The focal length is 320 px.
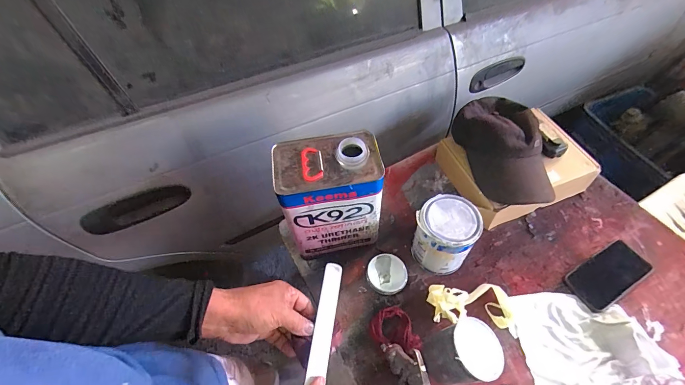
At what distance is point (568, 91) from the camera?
44.43 inches

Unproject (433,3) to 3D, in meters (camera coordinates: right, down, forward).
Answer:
(0.189, -0.394, 0.676)

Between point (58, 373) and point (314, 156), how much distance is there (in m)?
0.370

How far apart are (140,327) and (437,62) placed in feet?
2.365

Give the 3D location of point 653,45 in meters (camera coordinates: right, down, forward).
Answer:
(1.125, -0.532, 1.174)

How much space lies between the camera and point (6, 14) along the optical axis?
0.450 m

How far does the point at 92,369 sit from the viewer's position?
0.231 metres

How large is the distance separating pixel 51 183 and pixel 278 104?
0.409m

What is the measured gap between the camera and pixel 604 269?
61.6cm

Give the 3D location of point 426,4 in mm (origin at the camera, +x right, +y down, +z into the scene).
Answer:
(172, -389, 668)

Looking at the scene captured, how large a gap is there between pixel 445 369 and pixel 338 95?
521mm

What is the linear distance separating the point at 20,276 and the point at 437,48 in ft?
2.496

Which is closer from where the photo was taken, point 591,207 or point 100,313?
point 100,313

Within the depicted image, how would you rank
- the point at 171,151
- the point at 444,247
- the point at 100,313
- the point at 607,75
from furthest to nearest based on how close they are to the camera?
the point at 607,75
the point at 171,151
the point at 444,247
the point at 100,313

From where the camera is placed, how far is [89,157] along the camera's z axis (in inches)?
22.10

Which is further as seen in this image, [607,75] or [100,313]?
[607,75]

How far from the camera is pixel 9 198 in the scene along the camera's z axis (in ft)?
1.735

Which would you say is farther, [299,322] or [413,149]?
[413,149]

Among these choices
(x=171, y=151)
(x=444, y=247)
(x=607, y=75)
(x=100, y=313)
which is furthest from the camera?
(x=607, y=75)

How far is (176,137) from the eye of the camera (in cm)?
59.7

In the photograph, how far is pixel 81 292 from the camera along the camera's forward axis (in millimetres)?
322

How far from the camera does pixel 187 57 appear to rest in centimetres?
56.7

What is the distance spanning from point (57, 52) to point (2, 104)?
0.377ft
